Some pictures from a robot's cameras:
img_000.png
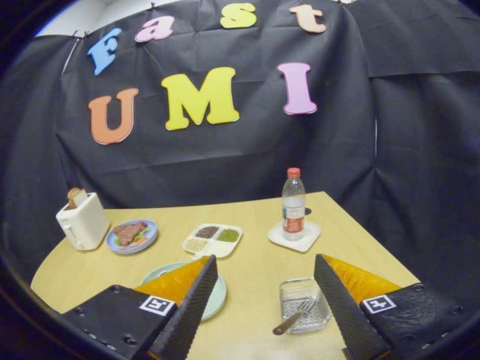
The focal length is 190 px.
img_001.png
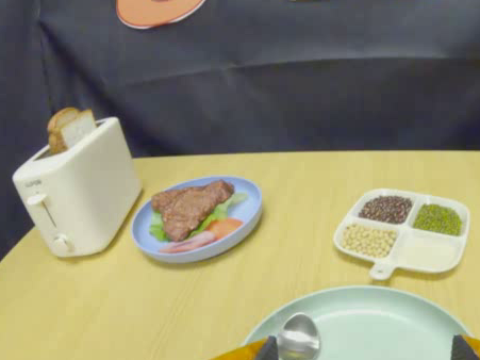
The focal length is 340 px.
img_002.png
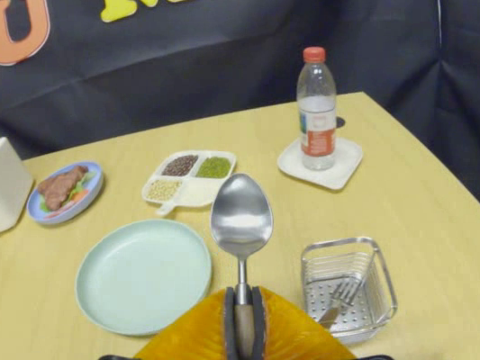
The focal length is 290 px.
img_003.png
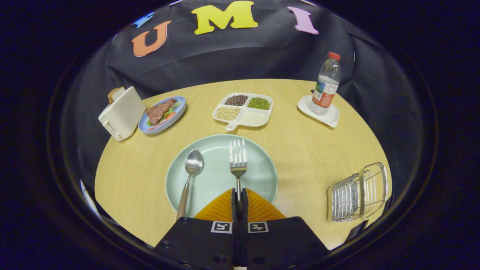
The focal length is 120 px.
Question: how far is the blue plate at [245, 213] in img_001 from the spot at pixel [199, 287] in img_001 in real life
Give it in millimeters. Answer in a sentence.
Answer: A straight line from the spot at pixel [199, 287] in img_001 to the blue plate at [245, 213] in img_001 would be 144mm long.

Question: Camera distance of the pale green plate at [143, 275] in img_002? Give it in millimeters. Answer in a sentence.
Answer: The pale green plate at [143, 275] in img_002 lies at roughly 371mm from the camera.

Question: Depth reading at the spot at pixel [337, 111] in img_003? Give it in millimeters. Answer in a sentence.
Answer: Looking through the camera, the spot at pixel [337, 111] in img_003 is about 315mm away.

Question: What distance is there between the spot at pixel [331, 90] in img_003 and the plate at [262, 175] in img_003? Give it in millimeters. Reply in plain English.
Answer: Straight-line distance, the spot at pixel [331, 90] in img_003 to the plate at [262, 175] in img_003: 309mm.

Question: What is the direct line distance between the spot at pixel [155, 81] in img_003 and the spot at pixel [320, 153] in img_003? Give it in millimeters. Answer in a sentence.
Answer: The actual distance between the spot at pixel [155, 81] in img_003 and the spot at pixel [320, 153] in img_003 is close to 929mm.

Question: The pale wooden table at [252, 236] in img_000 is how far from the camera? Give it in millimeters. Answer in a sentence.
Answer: Measured from the camera, the pale wooden table at [252, 236] in img_000 is 568mm away.

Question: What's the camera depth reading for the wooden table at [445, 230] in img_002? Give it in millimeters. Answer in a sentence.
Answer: Along the camera's viewing axis, the wooden table at [445, 230] in img_002 is 331mm out.

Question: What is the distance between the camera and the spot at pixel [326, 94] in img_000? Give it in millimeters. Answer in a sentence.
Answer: The picture puts the spot at pixel [326, 94] in img_000 at a depth of 817mm.

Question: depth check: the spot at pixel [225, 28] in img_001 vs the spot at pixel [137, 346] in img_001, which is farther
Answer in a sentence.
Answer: Looking at the spot at pixel [225, 28] in img_001 and the spot at pixel [137, 346] in img_001, the one further back is the spot at pixel [225, 28] in img_001.

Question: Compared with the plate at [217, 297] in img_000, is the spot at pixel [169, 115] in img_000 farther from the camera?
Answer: yes

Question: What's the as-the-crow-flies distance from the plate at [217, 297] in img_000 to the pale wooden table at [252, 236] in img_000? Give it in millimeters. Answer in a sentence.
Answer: distance from the plate at [217, 297] in img_000 to the pale wooden table at [252, 236] in img_000 is roughly 266mm

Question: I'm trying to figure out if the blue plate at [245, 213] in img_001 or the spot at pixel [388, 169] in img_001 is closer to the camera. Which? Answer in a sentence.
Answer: Looking at the blue plate at [245, 213] in img_001 and the spot at pixel [388, 169] in img_001, what sits nearer the lens is the blue plate at [245, 213] in img_001.

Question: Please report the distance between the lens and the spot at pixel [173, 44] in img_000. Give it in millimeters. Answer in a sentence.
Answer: Looking through the camera, the spot at pixel [173, 44] in img_000 is about 705mm away.

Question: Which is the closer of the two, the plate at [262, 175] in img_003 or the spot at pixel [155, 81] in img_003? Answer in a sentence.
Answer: Between the plate at [262, 175] in img_003 and the spot at pixel [155, 81] in img_003, the one more in the foreground is the plate at [262, 175] in img_003.

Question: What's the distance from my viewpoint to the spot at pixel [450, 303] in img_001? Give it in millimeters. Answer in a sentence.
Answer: The spot at pixel [450, 303] in img_001 appears at a camera distance of 274mm.

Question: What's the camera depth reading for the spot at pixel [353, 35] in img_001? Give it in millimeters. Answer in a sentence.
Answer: The spot at pixel [353, 35] in img_001 is at a depth of 673mm.

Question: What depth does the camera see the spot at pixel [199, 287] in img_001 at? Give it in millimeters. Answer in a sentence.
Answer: Along the camera's viewing axis, the spot at pixel [199, 287] in img_001 is 384mm out.

